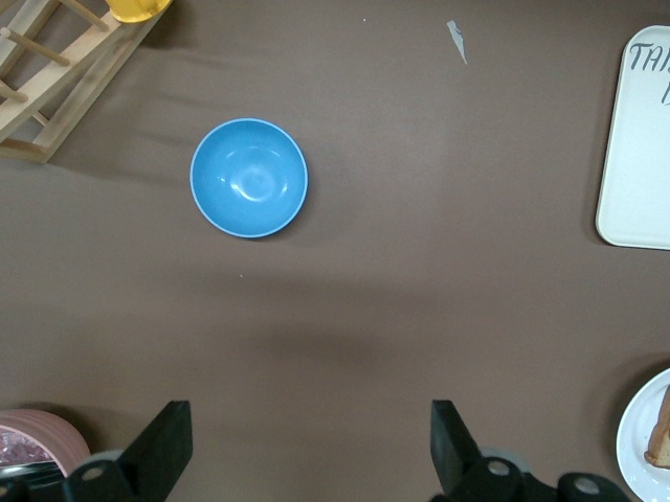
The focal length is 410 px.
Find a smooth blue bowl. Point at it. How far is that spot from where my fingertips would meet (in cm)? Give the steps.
Where the fingertips would meet: at (312, 408), depth ≈ 16.4 cm
Smooth blue bowl: at (247, 164), depth ≈ 49.4 cm
Ahead = object depth - fingertip depth = 49.4 - 16.4 = 33.0 cm
Right of the fingertips ≈ -10.0 cm
Down from the fingertips ≈ -17.3 cm
Total distance = √(ahead² + right² + down²) = √(33.0² + (-10.0)² + (-17.3)²) = 38.6 cm
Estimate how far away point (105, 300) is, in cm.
53.4
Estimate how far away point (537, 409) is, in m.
0.55
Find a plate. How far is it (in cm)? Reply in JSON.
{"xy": [647, 480], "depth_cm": 55.0}
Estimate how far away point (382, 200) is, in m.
0.52
